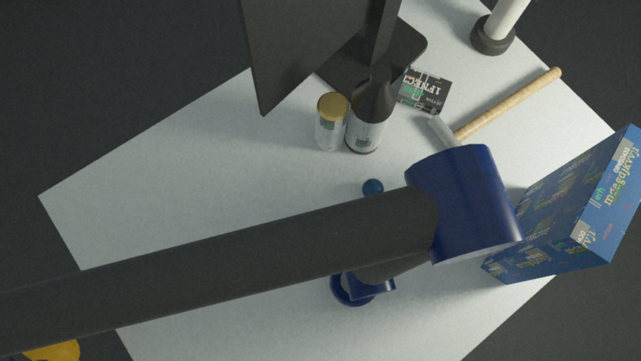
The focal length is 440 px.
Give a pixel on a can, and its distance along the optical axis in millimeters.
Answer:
(331, 120), 698 millimeters

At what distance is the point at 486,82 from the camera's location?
88.2cm

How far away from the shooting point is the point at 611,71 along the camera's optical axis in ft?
5.98

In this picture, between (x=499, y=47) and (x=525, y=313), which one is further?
(x=525, y=313)

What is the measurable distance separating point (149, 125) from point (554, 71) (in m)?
1.38

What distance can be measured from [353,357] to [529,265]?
1.008 feet

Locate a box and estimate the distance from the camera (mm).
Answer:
(575, 213), 531 mm

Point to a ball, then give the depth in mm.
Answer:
[372, 187], 760 mm

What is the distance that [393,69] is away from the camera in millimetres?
873

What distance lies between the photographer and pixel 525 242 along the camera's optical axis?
0.63 m

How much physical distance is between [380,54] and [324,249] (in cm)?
65.9

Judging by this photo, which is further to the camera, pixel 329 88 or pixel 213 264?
pixel 329 88

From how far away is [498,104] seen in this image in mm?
840

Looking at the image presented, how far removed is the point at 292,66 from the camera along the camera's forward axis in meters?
0.66

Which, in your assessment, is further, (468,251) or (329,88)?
(329,88)

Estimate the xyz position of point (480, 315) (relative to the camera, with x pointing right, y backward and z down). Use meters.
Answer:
(0.269, -0.736, 0.227)

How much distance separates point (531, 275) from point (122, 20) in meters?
1.82

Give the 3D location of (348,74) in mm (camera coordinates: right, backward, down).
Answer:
(56, -865, -211)

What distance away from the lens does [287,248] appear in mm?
290

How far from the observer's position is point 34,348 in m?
0.32
